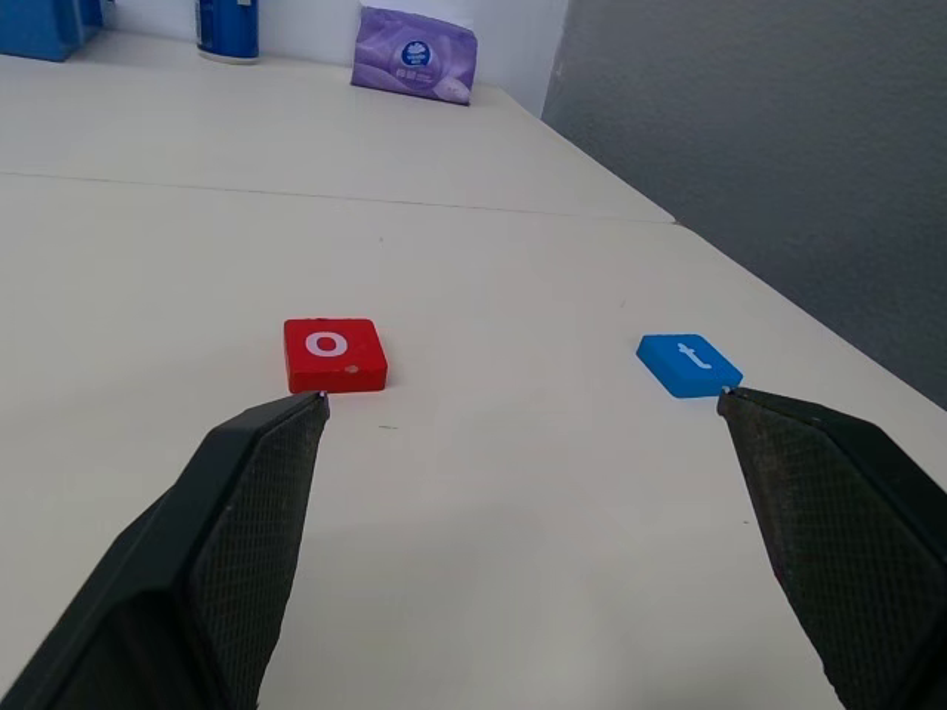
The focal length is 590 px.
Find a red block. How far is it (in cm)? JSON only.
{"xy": [333, 355], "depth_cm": 20.4}
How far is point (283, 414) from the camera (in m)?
0.09
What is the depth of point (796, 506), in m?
0.08
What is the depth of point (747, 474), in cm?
9.8
